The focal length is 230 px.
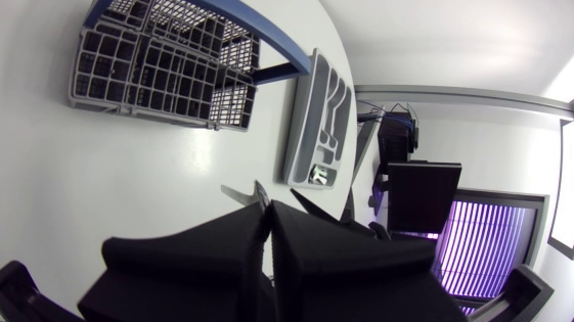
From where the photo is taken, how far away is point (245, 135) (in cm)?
45.6

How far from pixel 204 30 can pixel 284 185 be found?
1.428ft

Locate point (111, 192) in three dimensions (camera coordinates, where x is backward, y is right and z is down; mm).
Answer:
(-249, -239, 48)

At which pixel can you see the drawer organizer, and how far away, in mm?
(294, 142), 561 mm

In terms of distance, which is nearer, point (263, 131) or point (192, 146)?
point (192, 146)

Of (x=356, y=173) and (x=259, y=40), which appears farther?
(x=356, y=173)

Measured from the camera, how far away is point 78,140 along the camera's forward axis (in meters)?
0.203

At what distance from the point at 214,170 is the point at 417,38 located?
0.949m

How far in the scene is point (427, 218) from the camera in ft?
4.466

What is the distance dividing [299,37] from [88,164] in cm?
58.0

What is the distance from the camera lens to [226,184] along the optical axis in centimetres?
42.8

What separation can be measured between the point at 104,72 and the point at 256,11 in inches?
5.49

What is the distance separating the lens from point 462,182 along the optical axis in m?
1.701

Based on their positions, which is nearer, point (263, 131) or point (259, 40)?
point (259, 40)

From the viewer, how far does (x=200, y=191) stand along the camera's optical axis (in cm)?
37.9

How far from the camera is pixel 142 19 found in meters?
0.155

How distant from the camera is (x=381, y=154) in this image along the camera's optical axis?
1.448m

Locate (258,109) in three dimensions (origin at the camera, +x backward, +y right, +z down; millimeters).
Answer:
(-478, -60, -108)
